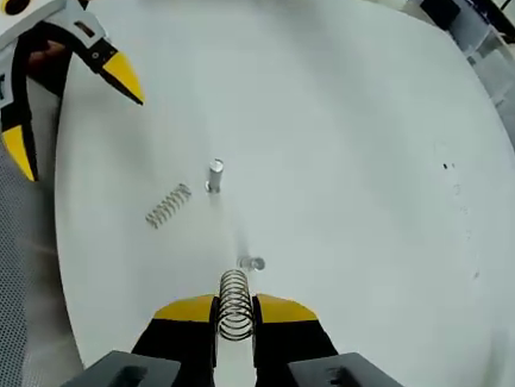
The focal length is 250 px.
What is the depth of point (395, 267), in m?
0.255
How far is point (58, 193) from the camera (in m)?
0.243
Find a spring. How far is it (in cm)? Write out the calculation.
Position in the image: (181, 194)
Opposite edges: (150, 224), (188, 188)
Size in pixels = √((188 - 150)² + (224 - 188)²) = 52 px
Actual size ≈ 5.4 cm
Distance = focal length · actual size / size in pixels = 250 · 5.4 / 52 = 26.0 cm
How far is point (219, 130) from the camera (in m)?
0.287
